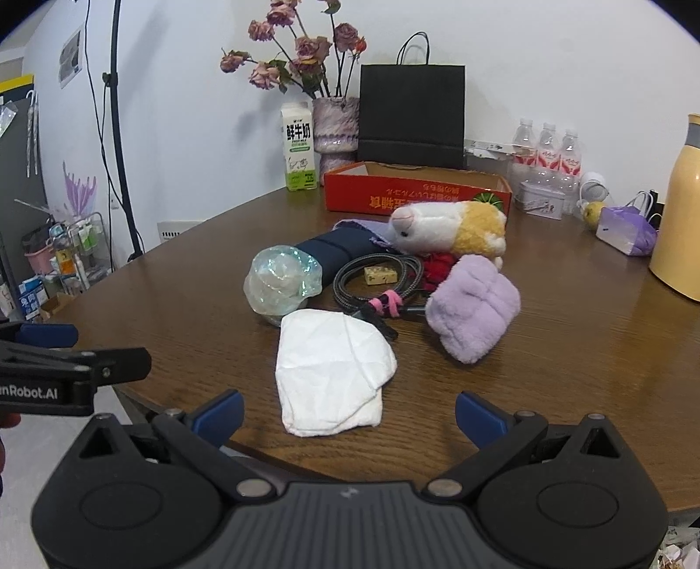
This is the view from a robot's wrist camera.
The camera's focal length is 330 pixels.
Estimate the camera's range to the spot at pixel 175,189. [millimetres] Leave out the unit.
1119
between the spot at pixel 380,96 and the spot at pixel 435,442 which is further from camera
spot at pixel 380,96
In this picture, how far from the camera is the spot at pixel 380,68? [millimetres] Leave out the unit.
598
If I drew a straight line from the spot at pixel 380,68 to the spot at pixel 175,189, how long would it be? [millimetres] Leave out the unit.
944
